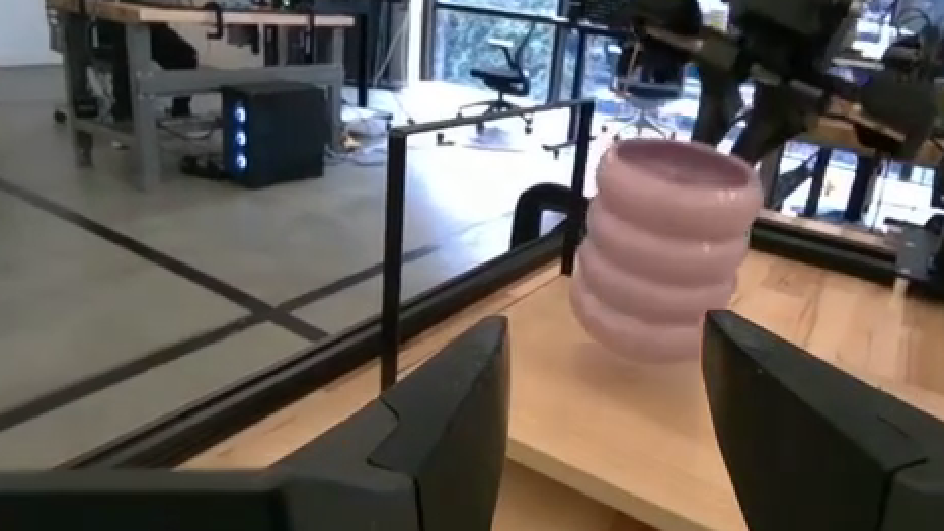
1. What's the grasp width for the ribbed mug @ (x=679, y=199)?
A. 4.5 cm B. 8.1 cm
B
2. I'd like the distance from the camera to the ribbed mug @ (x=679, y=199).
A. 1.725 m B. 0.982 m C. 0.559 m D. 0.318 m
D
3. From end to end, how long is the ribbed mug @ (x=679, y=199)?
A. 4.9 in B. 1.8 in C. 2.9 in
A
